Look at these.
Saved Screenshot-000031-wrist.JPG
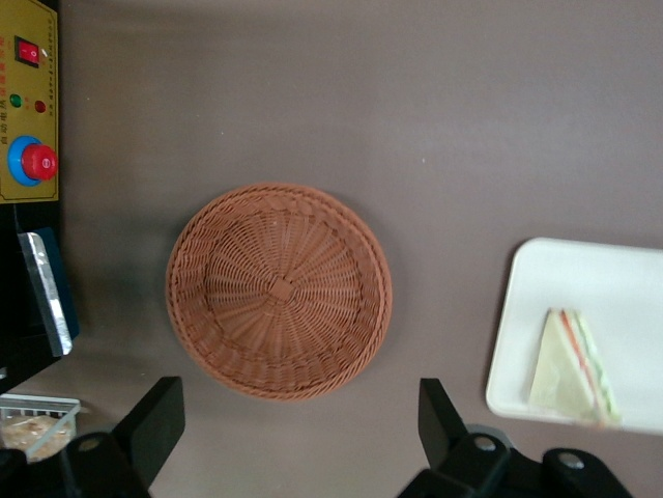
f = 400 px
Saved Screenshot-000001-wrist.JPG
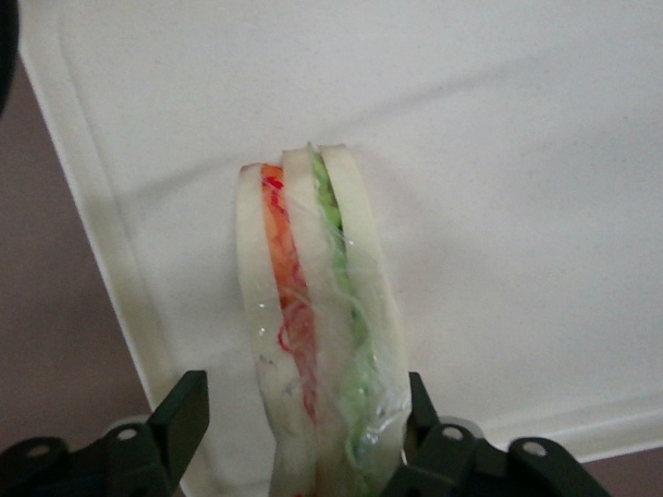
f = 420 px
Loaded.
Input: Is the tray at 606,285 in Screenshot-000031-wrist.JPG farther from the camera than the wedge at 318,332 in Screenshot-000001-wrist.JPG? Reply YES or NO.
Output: YES
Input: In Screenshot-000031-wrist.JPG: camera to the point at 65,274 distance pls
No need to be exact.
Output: around 575 millimetres
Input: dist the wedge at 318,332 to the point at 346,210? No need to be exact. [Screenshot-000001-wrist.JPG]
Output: around 42 millimetres
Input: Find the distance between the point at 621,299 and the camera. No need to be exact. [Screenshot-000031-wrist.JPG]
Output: around 553 millimetres
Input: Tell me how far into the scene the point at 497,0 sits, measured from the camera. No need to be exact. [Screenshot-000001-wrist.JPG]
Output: around 168 millimetres
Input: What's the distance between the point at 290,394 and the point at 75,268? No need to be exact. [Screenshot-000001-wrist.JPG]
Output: around 131 millimetres
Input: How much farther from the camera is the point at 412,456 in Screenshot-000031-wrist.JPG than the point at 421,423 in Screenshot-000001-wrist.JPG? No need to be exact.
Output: 502 millimetres
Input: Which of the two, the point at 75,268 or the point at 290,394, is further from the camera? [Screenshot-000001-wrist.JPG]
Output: the point at 75,268
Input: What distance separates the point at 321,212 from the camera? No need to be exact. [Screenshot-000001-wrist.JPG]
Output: around 142 millimetres
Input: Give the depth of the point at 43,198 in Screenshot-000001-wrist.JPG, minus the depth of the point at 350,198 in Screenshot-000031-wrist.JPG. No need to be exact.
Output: -349 millimetres
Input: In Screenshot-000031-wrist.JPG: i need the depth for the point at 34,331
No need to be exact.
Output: around 509 millimetres
